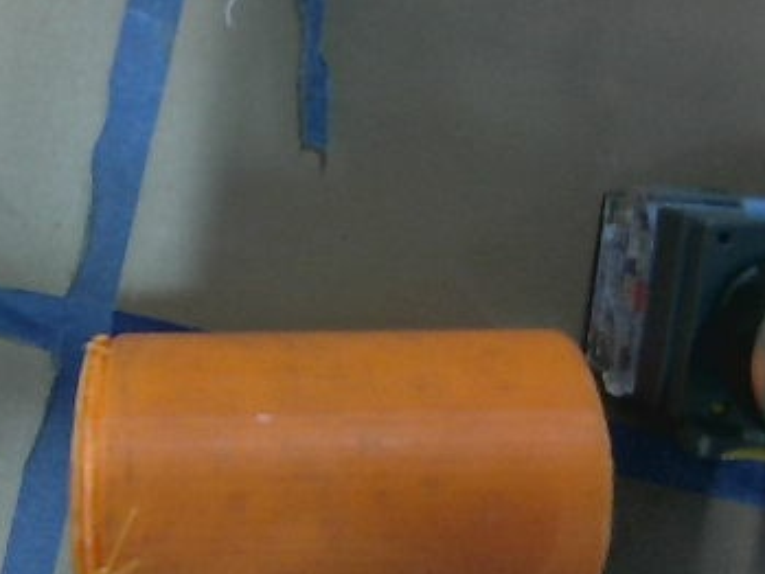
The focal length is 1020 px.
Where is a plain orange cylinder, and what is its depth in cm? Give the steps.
Location: (345, 474)
Edges: (72, 475), (613, 467)
Size in pixels = sqrt((613 - 72)**2 + (475 - 467)**2) = 541 px
True size ~ 8.1 cm
Distance from the camera = focal length * true size / size in pixels = 1020 * 8.1 / 541 = 15.3 cm
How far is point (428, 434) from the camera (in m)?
0.15
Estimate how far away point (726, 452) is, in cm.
15.6
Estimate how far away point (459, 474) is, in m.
0.15
